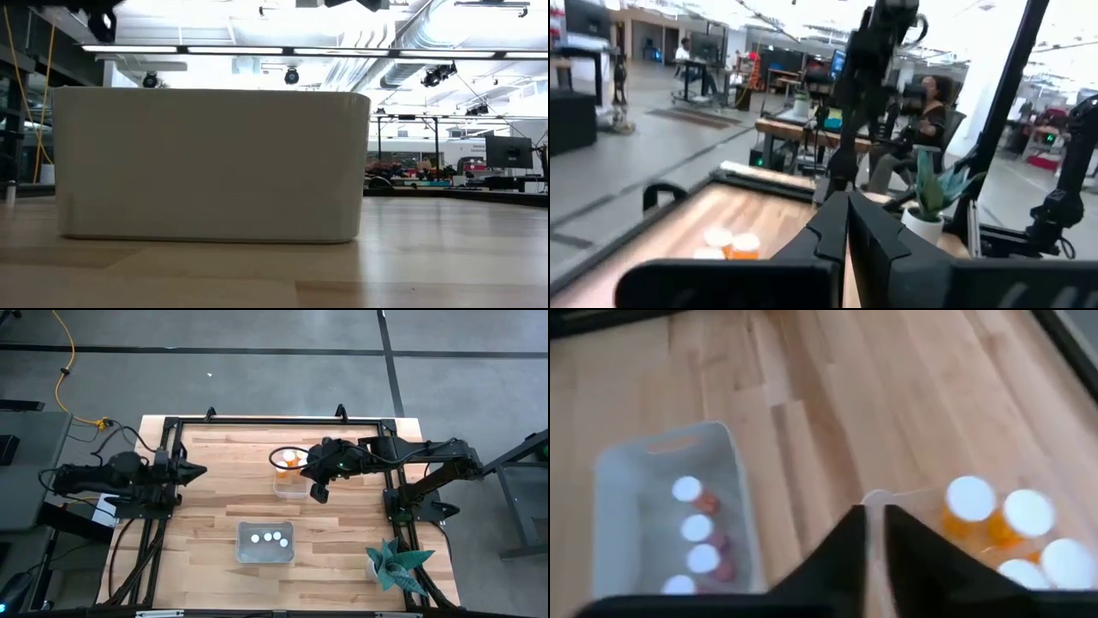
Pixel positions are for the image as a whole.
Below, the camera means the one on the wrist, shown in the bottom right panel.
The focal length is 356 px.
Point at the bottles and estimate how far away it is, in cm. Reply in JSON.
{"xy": [969, 497], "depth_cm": 33.6}
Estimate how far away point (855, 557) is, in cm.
7.1
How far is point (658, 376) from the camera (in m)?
0.503
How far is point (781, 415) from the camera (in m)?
0.467
